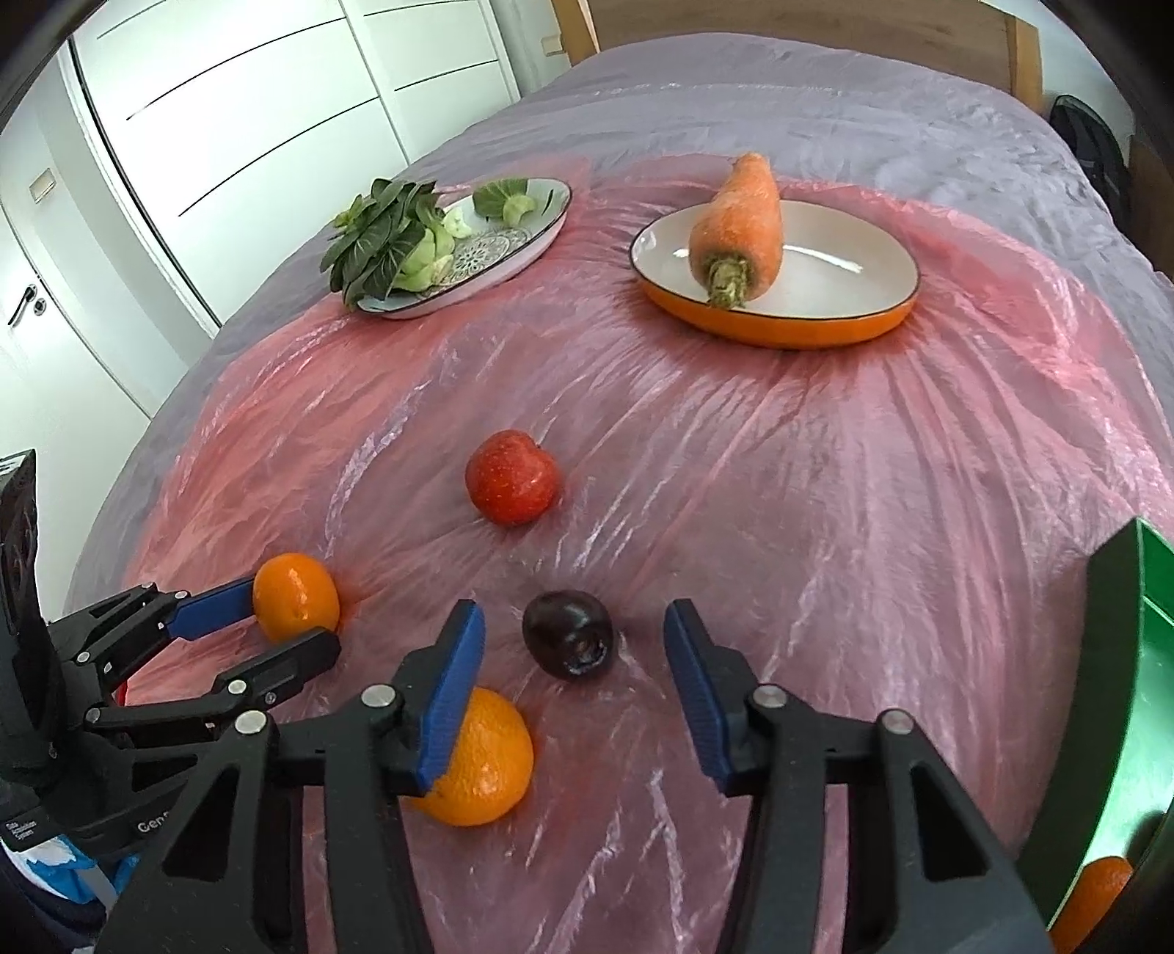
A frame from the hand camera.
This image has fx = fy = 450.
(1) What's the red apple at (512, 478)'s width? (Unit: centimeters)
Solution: 3.2
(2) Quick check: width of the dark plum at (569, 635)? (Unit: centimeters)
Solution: 2.7
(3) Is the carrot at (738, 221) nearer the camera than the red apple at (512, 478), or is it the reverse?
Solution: red apple
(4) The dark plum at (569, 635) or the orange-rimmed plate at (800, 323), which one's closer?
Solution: dark plum
